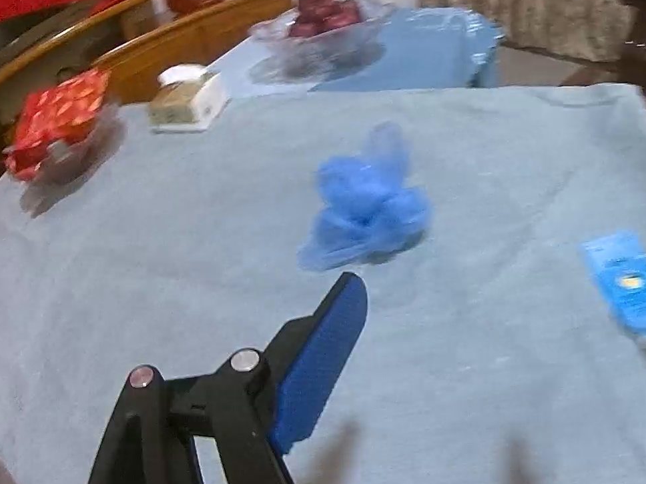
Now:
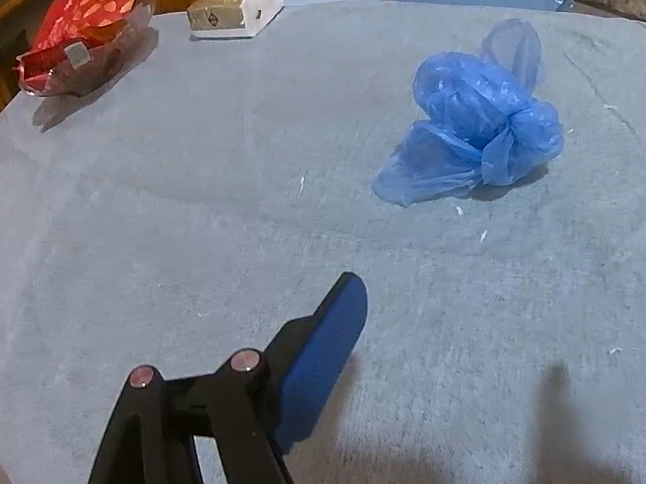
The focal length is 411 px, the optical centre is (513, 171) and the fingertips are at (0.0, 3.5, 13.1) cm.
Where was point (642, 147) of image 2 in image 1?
[511, 206]
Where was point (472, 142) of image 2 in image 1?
[360, 222]
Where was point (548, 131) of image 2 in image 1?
[414, 209]
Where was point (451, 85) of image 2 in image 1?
[339, 181]
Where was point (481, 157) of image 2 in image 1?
[368, 232]
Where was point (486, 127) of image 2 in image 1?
[367, 211]
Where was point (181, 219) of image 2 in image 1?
[160, 289]
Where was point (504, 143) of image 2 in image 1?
[382, 221]
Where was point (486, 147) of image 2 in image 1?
[370, 225]
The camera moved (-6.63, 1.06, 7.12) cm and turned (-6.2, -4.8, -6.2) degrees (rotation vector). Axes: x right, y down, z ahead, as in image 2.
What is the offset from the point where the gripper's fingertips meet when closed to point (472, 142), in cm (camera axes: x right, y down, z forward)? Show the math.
In image 1: (360, 222)
Lens distortion: too large to triangulate
Estimated depth ≈ 22.0 cm
Right of the camera = (x - centre x) × depth / focal length = (472 - 513) × 22.0 / 411 = -2.2 cm
Down from the camera = (y - centre y) × depth / focal length = (142 - 171) × 22.0 / 411 = -1.6 cm
Offset = (right, down, depth) - fingertips = (-2.2, -1.6, 22.0) - (0.0, 3.5, 13.1) = (-2.2, -5.1, 8.9) cm
Between the fingers? no
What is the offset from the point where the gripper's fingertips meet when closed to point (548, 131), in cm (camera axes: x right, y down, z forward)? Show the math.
In image 1: (414, 209)
Lens distortion: small
With the camera's turn undone = (414, 209) rotated by (6.2, 4.8, 6.2) degrees = (449, 155)
Shift in x = 449 - 548 = -99 px
Pixels from centre = 449 - 513 = -64 px
Depth = (focal length × move right - pixels from centre × move ahead) / shift = (411 × (-6.63) - (-64) × 7.12) / (-99) = (-2724.93 - (-455.68)) / (-99) = -2269.25 / (-99) = 22.9 cm
Right of the camera = (x - centre x) × depth / focal length = (548 - 513) × 22.9 / 411 = 2.0 cm
Down from the camera = (y - centre y) × depth / focal length = (131 - 171) × 22.9 / 411 = -2.2 cm
Offset = (right, down, depth) - fingertips = (2.0, -2.2, 22.9) - (0.0, 3.5, 13.1) = (2.0, -5.7, 9.8) cm
Between the fingers? no
